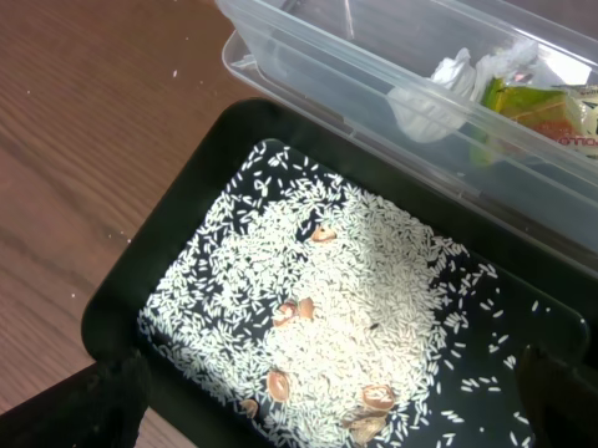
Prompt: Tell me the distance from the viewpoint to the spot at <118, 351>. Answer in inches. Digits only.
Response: 11

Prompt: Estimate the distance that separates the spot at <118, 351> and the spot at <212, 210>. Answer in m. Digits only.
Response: 0.11

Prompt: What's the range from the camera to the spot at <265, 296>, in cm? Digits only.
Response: 27

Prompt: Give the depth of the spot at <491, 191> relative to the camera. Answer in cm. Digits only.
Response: 24

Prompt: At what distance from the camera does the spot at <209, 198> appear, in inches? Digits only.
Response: 11

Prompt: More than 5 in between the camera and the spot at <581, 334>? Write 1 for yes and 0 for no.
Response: 1

